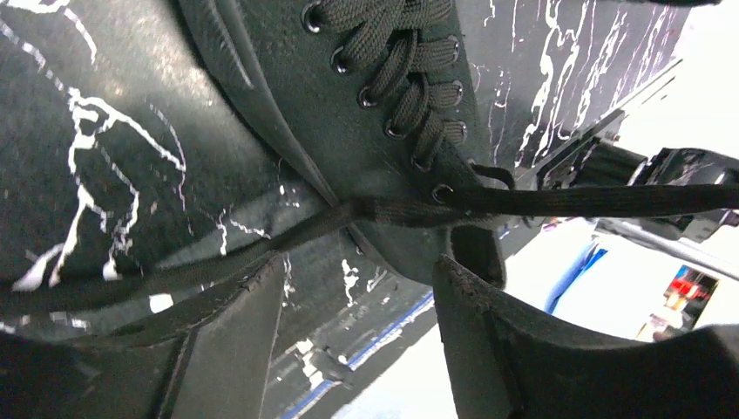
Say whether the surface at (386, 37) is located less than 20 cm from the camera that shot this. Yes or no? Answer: yes
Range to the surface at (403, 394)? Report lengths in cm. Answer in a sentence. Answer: The camera is 42.4 cm from the surface at (403, 394).
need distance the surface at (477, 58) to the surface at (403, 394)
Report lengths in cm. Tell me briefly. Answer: Approximately 35.8 cm.
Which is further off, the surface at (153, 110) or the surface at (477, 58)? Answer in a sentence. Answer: The farther one is the surface at (477, 58).
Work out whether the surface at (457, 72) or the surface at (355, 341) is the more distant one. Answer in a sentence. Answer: I think the surface at (355, 341).
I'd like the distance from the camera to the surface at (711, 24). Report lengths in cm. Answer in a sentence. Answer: I'd estimate 57.5 cm.
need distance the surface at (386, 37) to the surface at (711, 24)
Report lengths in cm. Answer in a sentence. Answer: I'd say 74.1 cm.
